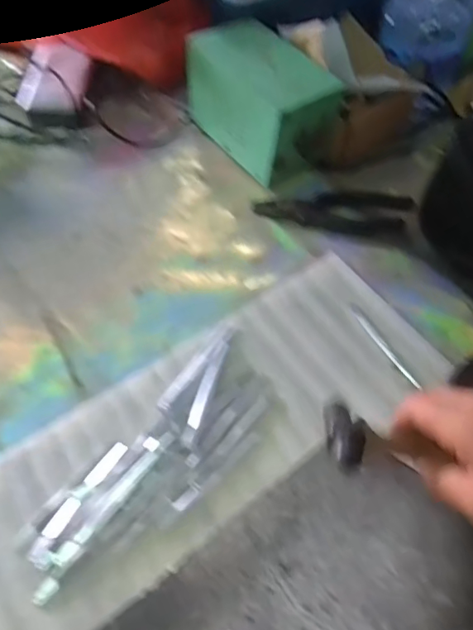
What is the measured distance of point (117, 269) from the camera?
1.715ft

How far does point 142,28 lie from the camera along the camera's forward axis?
2.032 feet

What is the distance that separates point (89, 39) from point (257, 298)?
1.411ft

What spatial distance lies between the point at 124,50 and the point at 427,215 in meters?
0.424

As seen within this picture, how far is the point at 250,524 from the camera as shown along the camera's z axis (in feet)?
1.100

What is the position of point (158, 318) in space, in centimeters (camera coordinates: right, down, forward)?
(-7.5, 0.4, 48.5)

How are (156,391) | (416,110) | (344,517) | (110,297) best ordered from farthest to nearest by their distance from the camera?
1. (416,110)
2. (110,297)
3. (156,391)
4. (344,517)

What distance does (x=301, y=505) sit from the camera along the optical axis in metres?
0.341

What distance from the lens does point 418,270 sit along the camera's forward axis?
519 mm

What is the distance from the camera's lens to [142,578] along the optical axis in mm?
364

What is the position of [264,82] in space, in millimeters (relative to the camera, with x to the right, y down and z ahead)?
(28, -236, 513)

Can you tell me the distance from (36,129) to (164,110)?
0.529 feet

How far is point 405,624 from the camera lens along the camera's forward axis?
12.02 inches

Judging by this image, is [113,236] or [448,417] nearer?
[448,417]

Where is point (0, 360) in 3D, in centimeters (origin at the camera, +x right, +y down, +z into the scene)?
(-21.7, 4.2, 46.4)

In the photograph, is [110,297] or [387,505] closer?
[387,505]

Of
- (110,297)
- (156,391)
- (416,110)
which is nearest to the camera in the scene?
(156,391)

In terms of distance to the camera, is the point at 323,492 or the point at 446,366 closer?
the point at 323,492

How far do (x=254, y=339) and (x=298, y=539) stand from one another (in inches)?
7.41

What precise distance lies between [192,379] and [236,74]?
32.1cm

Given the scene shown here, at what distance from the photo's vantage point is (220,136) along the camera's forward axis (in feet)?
1.975

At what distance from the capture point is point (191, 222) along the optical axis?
54.6 centimetres

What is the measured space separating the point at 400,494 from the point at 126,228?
37.5 cm
